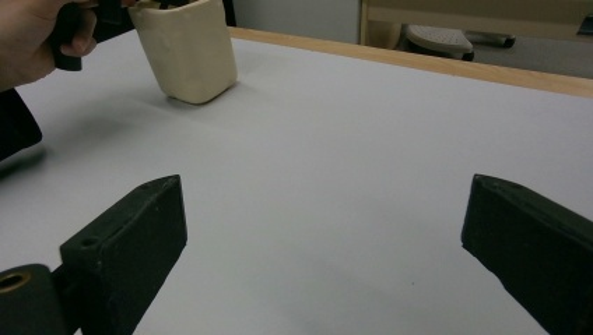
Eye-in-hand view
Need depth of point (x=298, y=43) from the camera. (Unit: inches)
21.2in
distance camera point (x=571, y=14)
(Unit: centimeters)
105.0cm
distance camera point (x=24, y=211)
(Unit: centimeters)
25.5cm
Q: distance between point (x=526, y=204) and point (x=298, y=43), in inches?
20.5in
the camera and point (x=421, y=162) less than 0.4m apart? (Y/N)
Y
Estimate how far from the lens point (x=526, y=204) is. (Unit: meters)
0.073m
